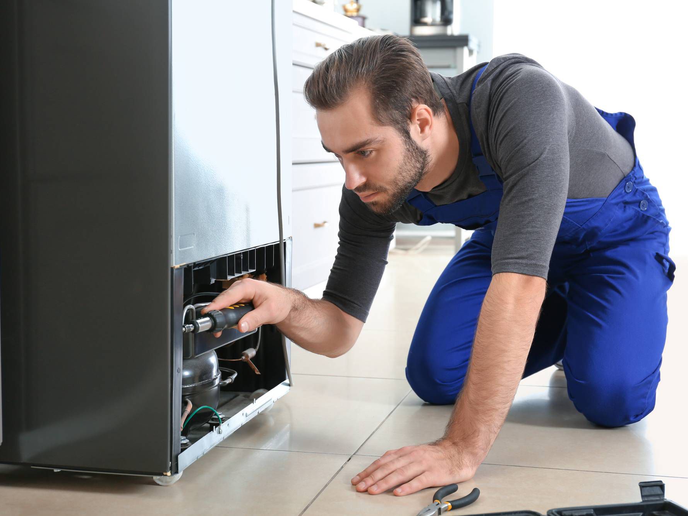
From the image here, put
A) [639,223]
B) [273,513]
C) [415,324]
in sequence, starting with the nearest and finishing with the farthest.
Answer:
[273,513] < [639,223] < [415,324]

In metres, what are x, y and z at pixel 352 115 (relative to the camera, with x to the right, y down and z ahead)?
(0.01, -0.21, 1.18)

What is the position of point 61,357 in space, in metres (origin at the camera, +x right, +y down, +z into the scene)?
(-0.39, 0.14, 1.12)

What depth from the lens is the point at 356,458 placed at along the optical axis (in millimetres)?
1272

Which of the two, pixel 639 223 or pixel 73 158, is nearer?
pixel 73 158

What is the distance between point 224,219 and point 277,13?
0.41 m

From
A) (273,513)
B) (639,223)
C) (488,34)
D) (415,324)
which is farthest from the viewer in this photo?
(488,34)

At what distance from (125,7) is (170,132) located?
0.17m

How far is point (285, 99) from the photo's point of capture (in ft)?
4.74

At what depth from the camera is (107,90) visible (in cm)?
106

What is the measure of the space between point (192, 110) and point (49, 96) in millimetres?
192

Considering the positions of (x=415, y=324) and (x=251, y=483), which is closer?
(x=251, y=483)

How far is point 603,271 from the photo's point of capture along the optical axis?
1521 mm

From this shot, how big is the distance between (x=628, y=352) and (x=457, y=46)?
2684mm

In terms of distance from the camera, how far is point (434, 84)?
1.32m

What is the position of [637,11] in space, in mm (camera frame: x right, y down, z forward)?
(1502, -1264, 4088)

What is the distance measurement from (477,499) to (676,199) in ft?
11.7

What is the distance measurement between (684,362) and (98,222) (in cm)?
149

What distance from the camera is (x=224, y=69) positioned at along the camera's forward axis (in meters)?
1.19

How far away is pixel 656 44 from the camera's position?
13.4 feet

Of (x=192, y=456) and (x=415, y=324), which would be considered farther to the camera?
(x=415, y=324)

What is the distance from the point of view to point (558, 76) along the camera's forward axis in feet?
14.0

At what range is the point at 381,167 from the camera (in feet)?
3.98
